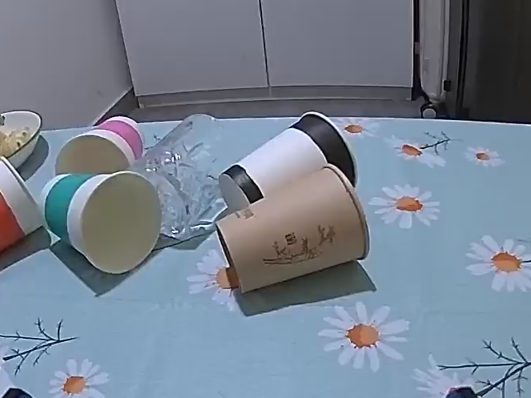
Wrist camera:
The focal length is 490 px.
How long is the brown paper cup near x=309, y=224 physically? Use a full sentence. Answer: The actual length of the brown paper cup near x=309, y=224 is close to 91 mm.
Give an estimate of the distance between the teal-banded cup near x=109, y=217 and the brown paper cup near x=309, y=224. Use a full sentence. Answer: Between the teal-banded cup near x=109, y=217 and the brown paper cup near x=309, y=224, the distance is 144 mm.
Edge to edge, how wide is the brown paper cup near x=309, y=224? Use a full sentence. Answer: The physical width of the brown paper cup near x=309, y=224 comes out to 57 mm.
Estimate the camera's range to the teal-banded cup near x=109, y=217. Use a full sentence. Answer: The estimated depth of the teal-banded cup near x=109, y=217 from the camera is 348 mm.
